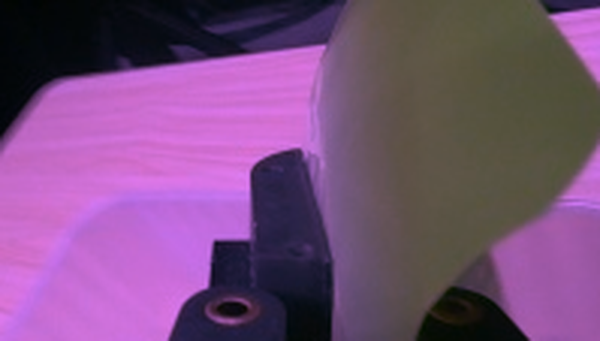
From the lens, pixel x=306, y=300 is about 0.082 m away.
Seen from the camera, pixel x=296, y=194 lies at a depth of 0.098 m.
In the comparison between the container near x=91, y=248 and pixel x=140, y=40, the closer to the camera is the container near x=91, y=248.
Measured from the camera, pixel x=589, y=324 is 0.235 m away.
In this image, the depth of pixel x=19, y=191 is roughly 0.517 m.
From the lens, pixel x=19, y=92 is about 1.386 m away.
